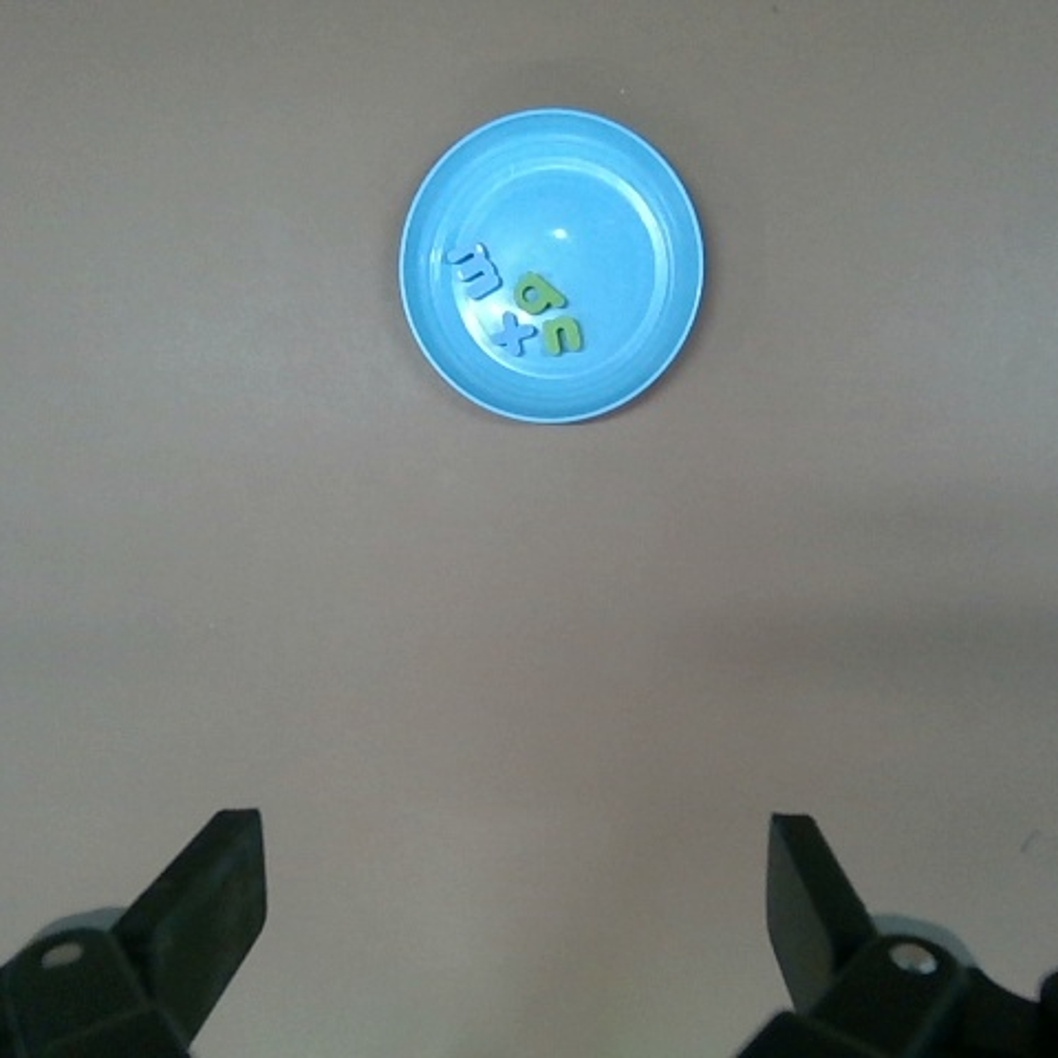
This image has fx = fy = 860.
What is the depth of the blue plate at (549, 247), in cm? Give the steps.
Actual size ≈ 19.9 cm
Edges: (551, 111), (551, 422)
Apparent size = 422 − 111 = 311 px
Depth = focal length × actual size ÷ apparent size = 860 × 19.9 ÷ 311 = 55.0 cm
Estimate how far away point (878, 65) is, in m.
0.551
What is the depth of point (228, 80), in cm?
57.5
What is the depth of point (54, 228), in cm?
59.6
